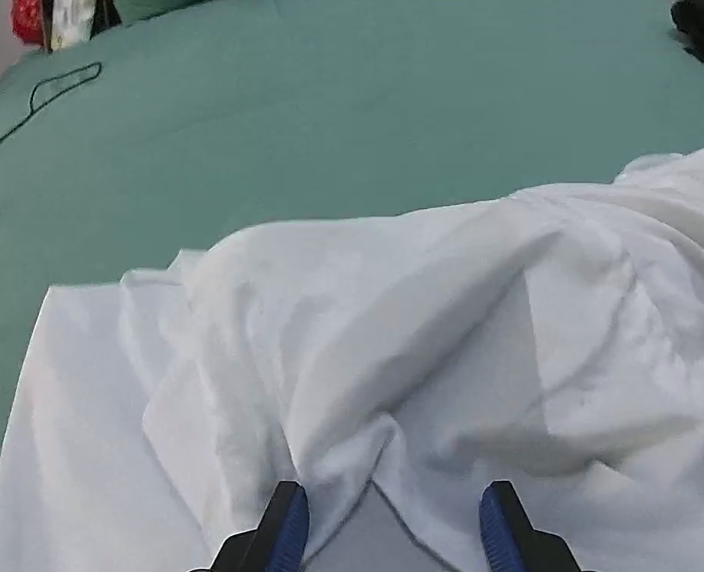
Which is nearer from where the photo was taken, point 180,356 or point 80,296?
point 180,356

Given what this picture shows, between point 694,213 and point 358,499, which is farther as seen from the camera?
point 694,213

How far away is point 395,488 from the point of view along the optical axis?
0.365 feet

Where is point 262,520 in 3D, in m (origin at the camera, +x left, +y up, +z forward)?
(0.020, -0.049, 0.091)

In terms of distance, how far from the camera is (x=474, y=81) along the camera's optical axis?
0.331 meters

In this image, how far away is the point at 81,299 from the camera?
0.561 ft

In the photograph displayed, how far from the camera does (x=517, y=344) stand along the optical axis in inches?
4.77

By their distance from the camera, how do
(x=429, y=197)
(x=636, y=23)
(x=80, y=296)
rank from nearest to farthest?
(x=80, y=296)
(x=429, y=197)
(x=636, y=23)

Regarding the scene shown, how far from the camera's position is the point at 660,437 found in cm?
10.3

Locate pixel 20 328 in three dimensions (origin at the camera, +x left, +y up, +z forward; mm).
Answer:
(171, -13, 200)

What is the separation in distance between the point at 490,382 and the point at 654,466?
5.2 cm

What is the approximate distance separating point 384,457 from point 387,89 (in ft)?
0.933

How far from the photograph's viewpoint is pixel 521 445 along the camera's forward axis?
0.110 m

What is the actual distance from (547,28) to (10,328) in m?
0.566

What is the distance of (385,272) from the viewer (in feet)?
0.457

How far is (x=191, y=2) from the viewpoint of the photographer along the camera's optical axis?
2.741 ft

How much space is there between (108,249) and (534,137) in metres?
0.248

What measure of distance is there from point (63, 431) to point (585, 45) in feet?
1.753

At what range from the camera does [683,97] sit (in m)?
0.325

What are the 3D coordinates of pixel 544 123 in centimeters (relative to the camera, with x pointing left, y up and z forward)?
(-11.9, 10.9, 27.6)

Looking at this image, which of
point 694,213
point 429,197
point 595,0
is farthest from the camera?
point 595,0

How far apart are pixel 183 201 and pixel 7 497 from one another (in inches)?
6.90

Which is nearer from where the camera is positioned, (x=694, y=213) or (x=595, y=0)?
(x=694, y=213)
